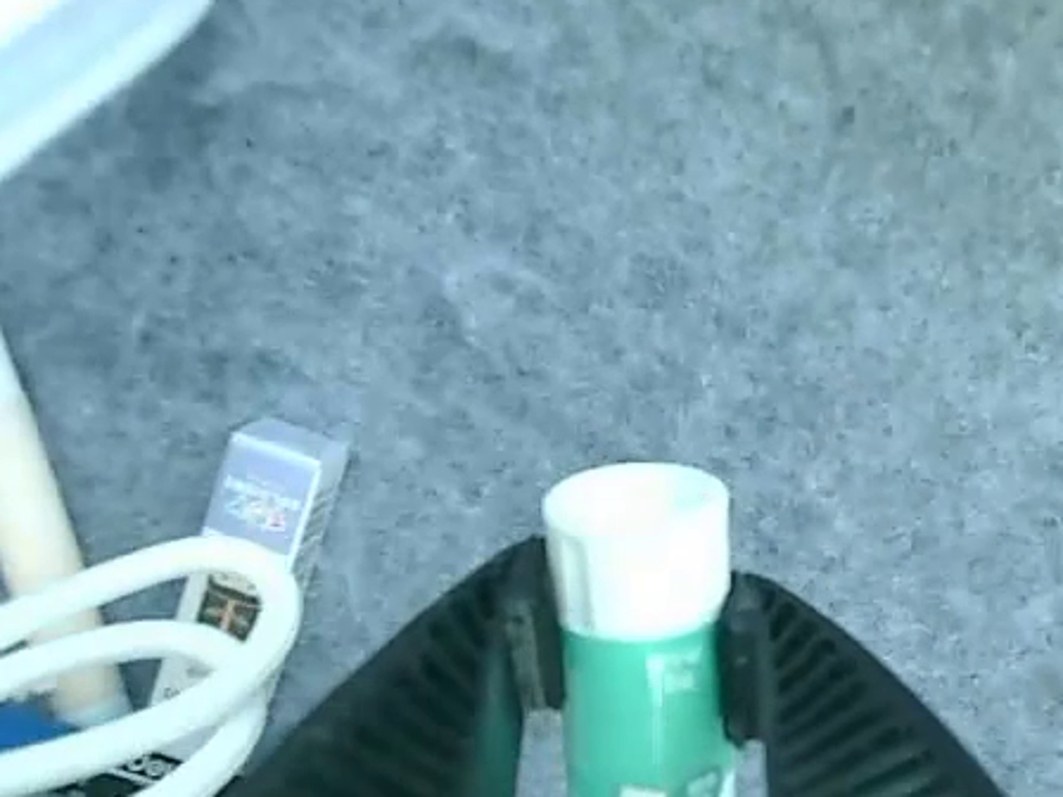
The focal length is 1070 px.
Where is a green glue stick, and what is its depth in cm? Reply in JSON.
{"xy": [639, 717], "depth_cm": 11.9}
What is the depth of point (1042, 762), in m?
0.209
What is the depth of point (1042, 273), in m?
0.191
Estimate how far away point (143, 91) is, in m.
0.178
